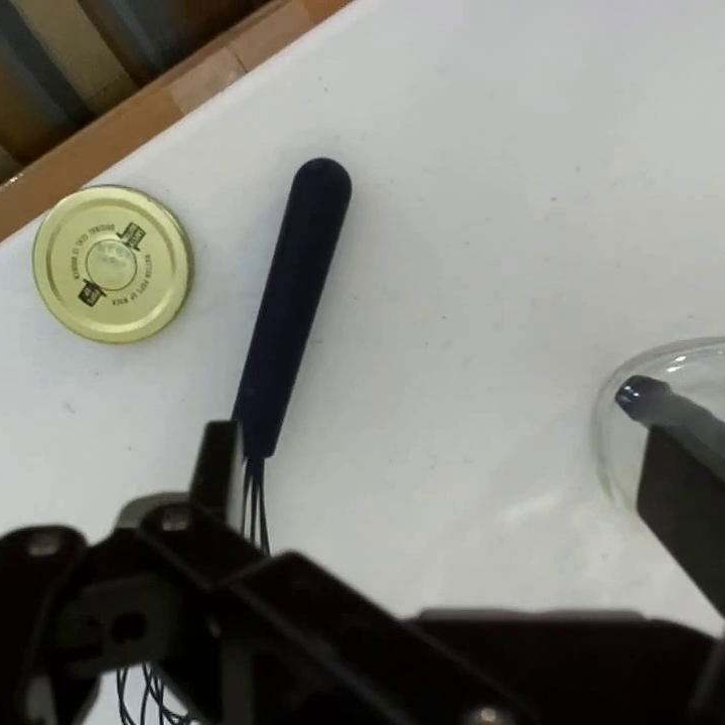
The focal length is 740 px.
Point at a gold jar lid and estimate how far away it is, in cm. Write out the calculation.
Position in the image: (113, 253)
Endpoints: (33, 264), (190, 264)
Apparent size = 190 − 33 = 157 px
Actual size ≈ 6.6 cm
Depth = focal length × actual size ÷ apparent size = 740 × 6.6 ÷ 157 = 31.1 cm
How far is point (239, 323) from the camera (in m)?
0.325
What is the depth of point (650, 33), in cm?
29.7
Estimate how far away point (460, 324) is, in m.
0.324
